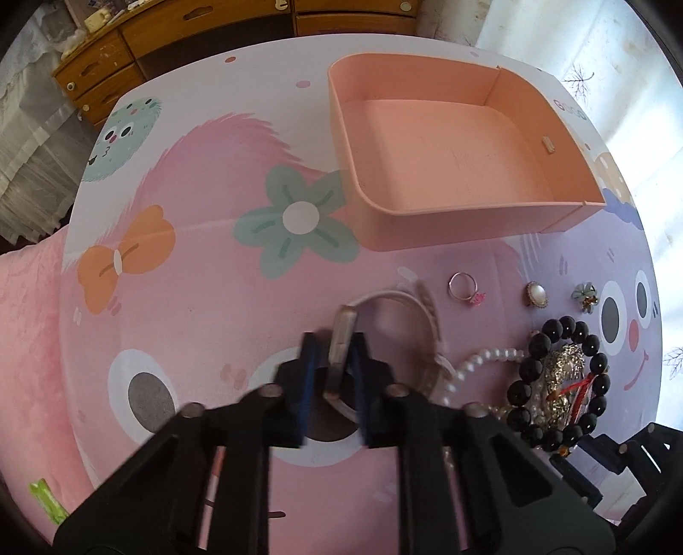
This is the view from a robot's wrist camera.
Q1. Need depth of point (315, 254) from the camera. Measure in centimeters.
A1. 14

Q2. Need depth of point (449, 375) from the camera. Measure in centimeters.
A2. 13

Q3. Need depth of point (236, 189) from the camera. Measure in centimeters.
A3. 16

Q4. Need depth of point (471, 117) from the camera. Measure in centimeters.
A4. 17

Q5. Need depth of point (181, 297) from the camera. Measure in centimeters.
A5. 14

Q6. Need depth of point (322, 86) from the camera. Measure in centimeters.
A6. 18

